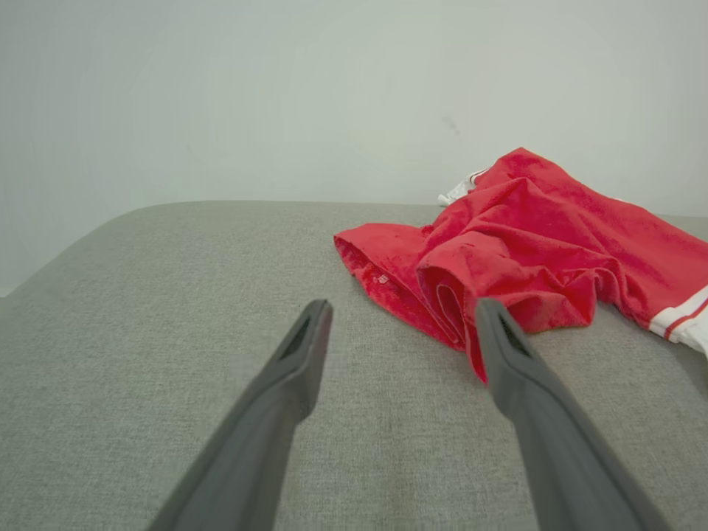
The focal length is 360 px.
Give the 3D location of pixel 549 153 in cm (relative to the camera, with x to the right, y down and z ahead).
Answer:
(33.8, -19.5, 59.7)

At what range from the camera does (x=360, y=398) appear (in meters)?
0.209

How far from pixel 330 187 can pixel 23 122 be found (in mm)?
504

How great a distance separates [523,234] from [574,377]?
0.109 m

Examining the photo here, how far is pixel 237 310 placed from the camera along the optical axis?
27.4 centimetres

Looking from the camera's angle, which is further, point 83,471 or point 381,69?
point 381,69

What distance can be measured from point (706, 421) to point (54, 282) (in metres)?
0.494

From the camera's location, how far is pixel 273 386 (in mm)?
76

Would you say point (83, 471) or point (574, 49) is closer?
point (83, 471)

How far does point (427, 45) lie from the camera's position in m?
0.522

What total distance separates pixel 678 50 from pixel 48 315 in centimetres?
86.2

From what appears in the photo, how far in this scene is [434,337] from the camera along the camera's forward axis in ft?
0.783

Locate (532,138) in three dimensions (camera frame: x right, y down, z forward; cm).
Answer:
(30.2, -21.7, 58.6)

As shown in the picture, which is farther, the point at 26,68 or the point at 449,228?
the point at 26,68

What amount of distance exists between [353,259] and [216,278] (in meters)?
0.113

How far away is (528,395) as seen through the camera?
70 millimetres

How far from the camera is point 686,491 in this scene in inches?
6.34

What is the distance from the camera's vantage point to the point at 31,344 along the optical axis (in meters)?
0.265

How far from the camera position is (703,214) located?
0.647 meters

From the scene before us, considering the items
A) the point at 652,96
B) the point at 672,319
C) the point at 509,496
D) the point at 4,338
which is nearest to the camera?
the point at 509,496

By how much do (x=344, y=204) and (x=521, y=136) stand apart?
350 millimetres

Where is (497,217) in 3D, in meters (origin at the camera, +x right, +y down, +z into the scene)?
(0.122, -0.041, 0.301)

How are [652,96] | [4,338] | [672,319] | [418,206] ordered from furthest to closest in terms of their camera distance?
[652,96] → [418,206] → [4,338] → [672,319]
